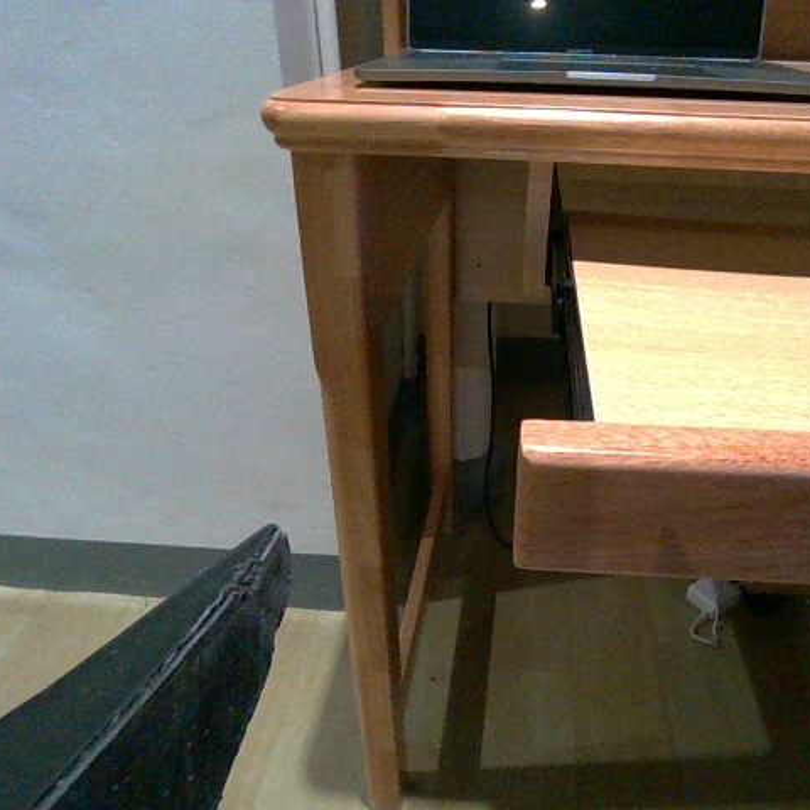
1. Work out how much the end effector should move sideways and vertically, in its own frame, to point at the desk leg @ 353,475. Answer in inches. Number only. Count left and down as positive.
+4.3, +8.1
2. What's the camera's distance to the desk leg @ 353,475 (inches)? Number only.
18.8
